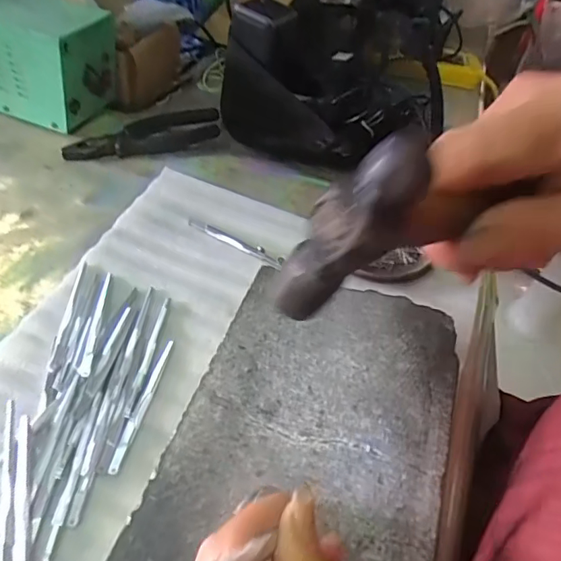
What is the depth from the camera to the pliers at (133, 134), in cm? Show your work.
Edges: (61, 151), (217, 125)
Actual span parallel to the image plane ≈ 16.9 cm
Span in the image = √((217 − 61)² + (151 − 125)²) = 158 px
Focal length ≈ 510 px
Depth = focal length × actual span ÷ span in the image = 510 × 16.9 ÷ 158 = 54.6 cm
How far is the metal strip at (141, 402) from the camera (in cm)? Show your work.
Edges: (173, 341), (109, 474)
Actual span parallel to the image plane ≈ 10.2 cm
Span in the image = √((173 − 109)² + (474 − 341)²) = 148 px
Depth = focal length × actual span ÷ span in the image = 510 × 10.2 ÷ 148 = 35.1 cm
